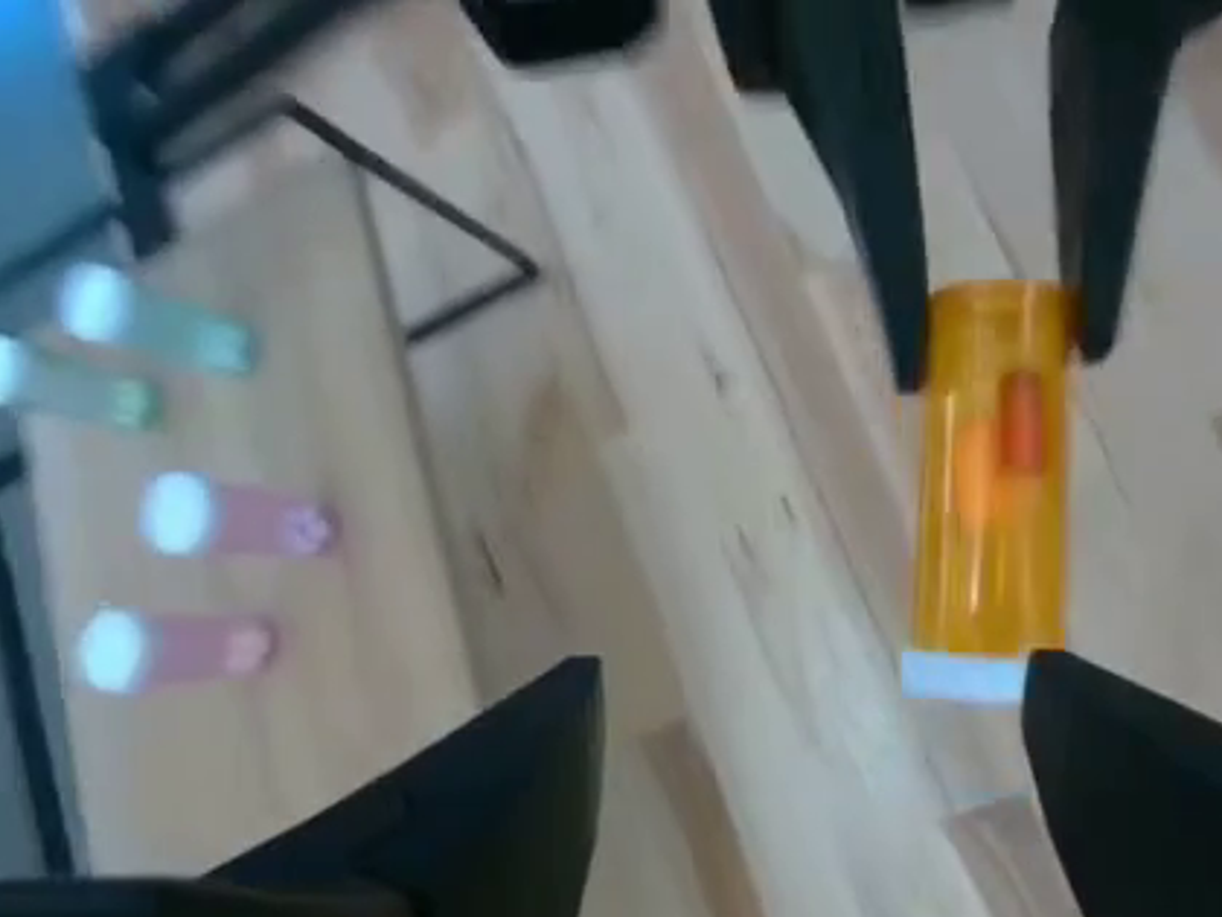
Q1. How wide is the pink bottle near (208, 519), so I know how far to open the claw (cm)? Just the number.
A1. 2.4

Q2. what length is the pink bottle near (208, 519)
In cm, please. Just the number.
A2. 6.6

Q3. farther from camera: the small orange bottle near (990, 537) or the pink bottle near (208, 519)?
A3. pink bottle

Q4. Can you estimate how far the small orange bottle near (990, 537) is from the pink bottle near (208, 519) (cm)? Just the number.
A4. 26.6

